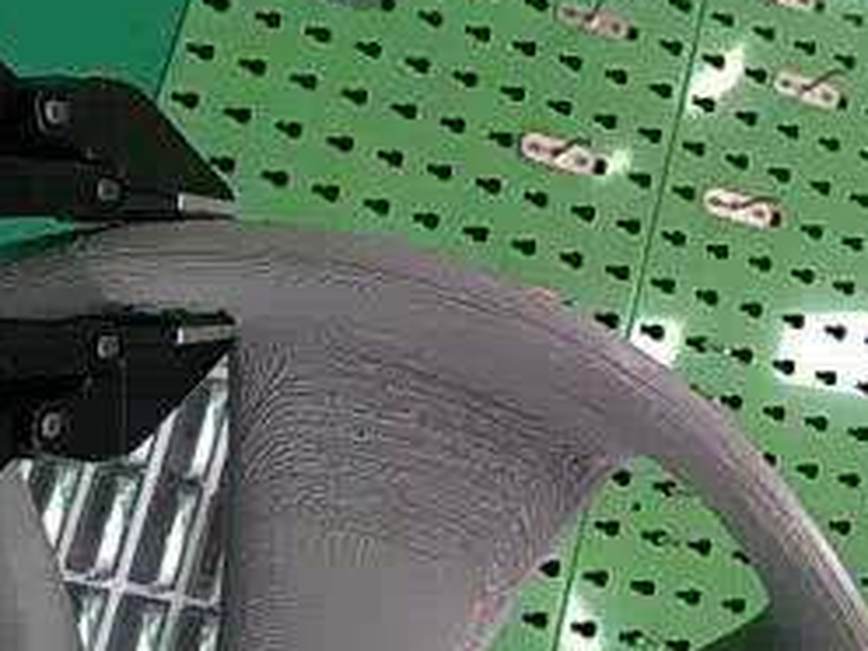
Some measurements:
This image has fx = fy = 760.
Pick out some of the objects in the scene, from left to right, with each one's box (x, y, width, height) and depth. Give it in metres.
1. metal pegboard hook: [522, 133, 84, 42]; 0.759 m
2. metal pegboard hook: [704, 189, 76, 39]; 0.788 m

